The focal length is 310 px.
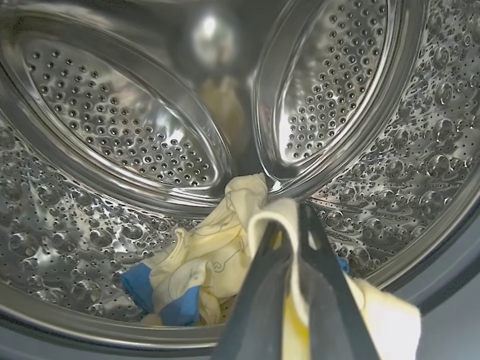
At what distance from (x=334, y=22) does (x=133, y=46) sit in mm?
225

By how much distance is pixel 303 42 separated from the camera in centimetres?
34.9

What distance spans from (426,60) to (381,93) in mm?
79

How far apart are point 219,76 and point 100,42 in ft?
0.407

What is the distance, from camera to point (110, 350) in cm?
22.4

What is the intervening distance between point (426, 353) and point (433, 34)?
305 mm

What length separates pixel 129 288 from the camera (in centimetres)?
30.9

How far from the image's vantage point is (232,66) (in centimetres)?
35.4

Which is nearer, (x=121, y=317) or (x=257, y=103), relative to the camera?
(x=121, y=317)

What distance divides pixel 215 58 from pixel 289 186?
20.4 cm

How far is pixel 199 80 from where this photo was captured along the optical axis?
365mm

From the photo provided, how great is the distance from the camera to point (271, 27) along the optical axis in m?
0.330

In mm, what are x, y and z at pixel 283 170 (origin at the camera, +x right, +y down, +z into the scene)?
(64, -15, 446)

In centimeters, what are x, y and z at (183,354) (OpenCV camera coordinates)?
(-3.9, 12.5, 23.4)

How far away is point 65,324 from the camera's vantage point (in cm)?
22.2

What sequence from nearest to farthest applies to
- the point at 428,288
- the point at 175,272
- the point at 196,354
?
the point at 428,288 < the point at 196,354 < the point at 175,272

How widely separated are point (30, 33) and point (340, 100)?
349mm

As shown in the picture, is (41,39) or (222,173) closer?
(41,39)

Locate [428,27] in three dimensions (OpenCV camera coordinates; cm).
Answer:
(20.3, -16.7, 29.6)

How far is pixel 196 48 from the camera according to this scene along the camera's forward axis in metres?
0.339

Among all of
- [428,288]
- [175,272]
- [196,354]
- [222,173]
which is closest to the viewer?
[428,288]

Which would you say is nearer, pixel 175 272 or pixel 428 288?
pixel 428 288

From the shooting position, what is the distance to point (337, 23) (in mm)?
338
